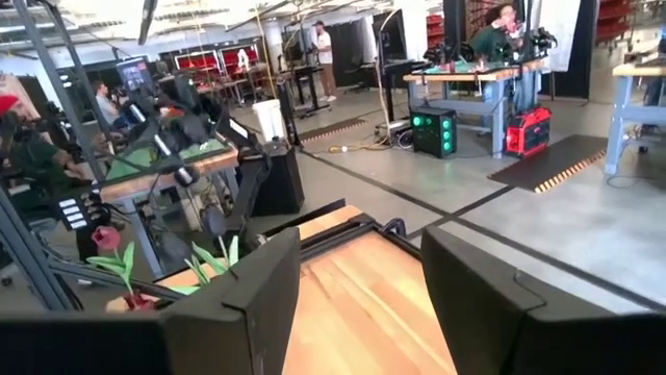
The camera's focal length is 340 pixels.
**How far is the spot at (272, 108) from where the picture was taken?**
506 centimeters

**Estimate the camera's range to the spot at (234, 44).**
533 centimeters

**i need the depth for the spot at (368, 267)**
84 centimeters

